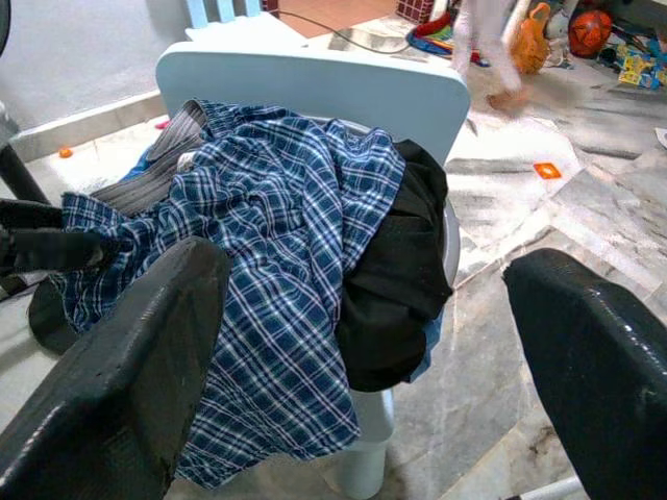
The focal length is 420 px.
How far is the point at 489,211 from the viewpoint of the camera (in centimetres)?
120.1

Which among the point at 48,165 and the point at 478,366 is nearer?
the point at 478,366

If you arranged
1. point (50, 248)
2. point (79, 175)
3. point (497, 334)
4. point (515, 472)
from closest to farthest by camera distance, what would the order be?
1. point (50, 248)
2. point (515, 472)
3. point (497, 334)
4. point (79, 175)

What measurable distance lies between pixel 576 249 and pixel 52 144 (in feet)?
5.079

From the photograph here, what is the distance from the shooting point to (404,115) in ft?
1.617

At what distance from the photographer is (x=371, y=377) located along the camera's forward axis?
29.5 cm

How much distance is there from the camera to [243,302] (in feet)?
0.901

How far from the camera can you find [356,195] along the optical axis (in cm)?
31.7

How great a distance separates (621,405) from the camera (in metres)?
0.065

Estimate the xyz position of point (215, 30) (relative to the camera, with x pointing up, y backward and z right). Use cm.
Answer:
(65.0, -126.6, -35.4)

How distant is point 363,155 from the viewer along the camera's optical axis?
0.340m

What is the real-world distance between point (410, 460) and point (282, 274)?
65.7cm

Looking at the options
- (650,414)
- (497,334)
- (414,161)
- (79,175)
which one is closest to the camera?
(650,414)

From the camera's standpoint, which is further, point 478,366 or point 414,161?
point 478,366

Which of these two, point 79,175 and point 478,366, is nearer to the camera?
point 478,366

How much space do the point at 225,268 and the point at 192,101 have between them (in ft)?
1.337

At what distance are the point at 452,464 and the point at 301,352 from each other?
2.232 ft

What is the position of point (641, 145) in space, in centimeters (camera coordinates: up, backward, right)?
(34.8, -144.1, 105.4)

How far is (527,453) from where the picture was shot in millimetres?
815

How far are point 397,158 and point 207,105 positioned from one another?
0.238m

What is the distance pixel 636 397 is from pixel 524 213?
49.47 inches

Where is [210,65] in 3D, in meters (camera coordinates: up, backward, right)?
(0.208, -0.481, -0.140)

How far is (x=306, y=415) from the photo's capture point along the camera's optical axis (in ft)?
0.912
